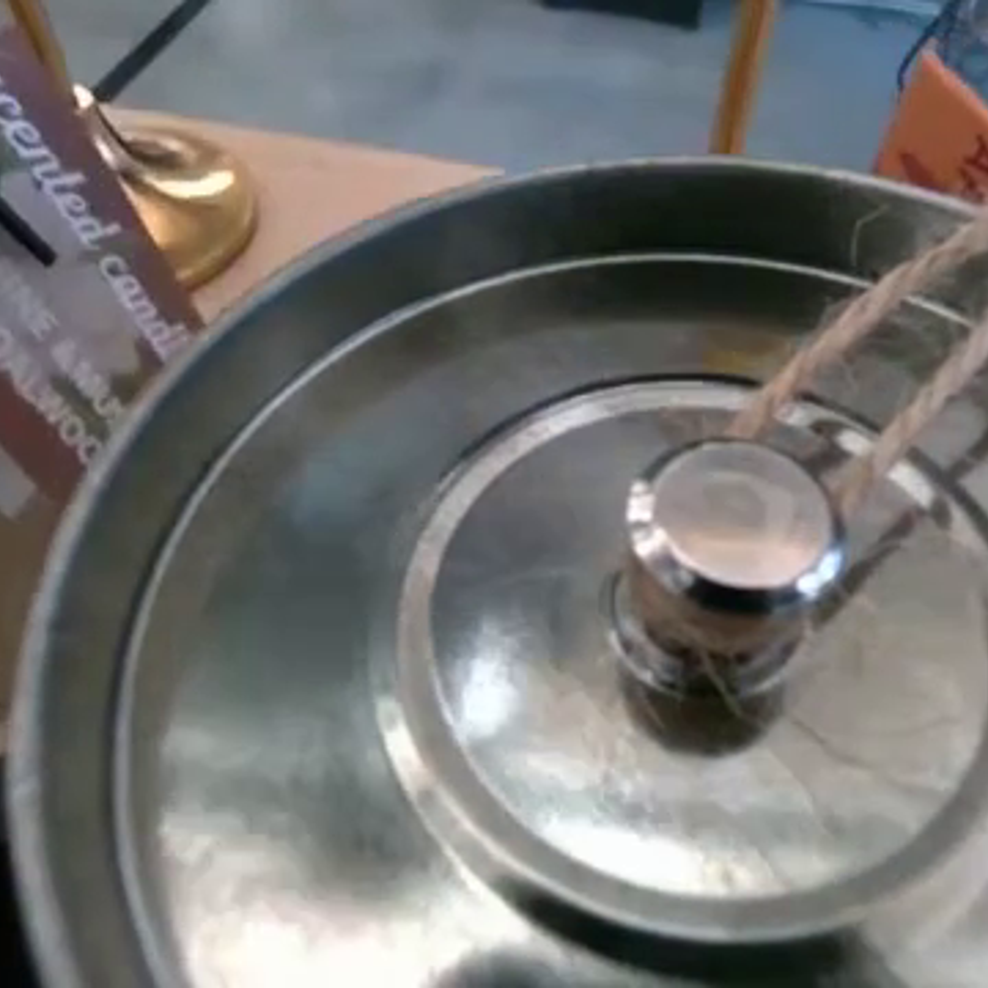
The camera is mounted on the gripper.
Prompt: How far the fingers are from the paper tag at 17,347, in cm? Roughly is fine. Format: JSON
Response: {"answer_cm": 8}

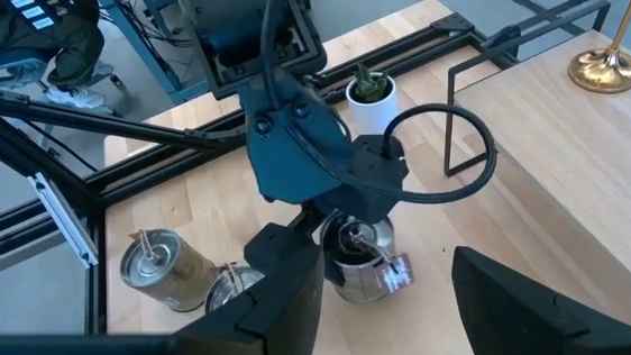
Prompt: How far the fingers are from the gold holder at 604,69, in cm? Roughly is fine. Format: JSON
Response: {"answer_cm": 39}

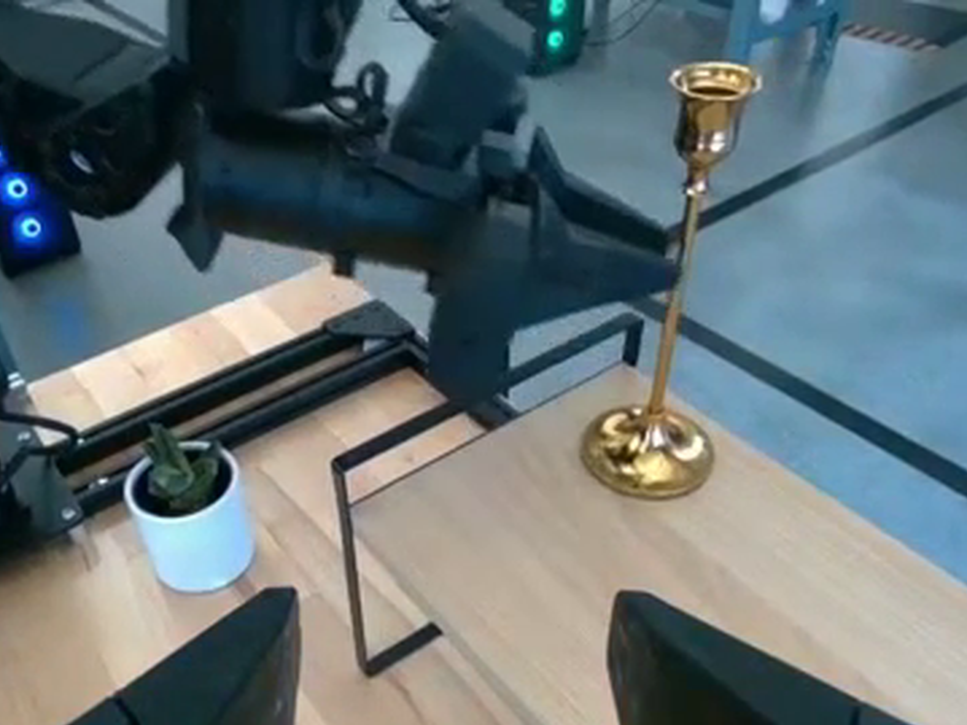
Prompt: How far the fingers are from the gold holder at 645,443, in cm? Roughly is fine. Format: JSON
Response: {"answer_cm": 36}

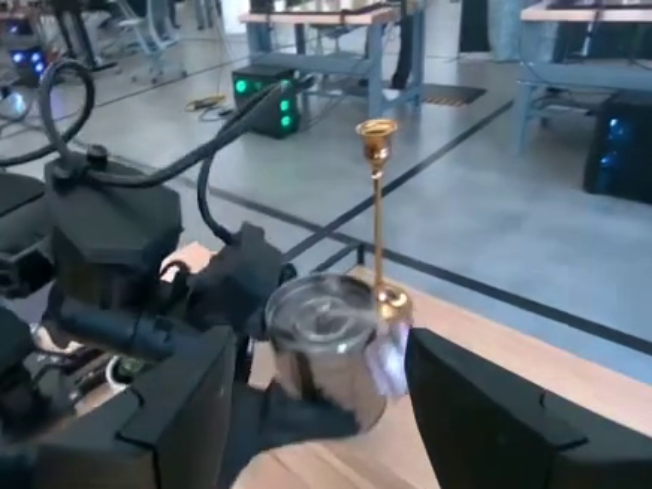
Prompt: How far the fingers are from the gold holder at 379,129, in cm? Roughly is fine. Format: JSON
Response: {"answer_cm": 33}

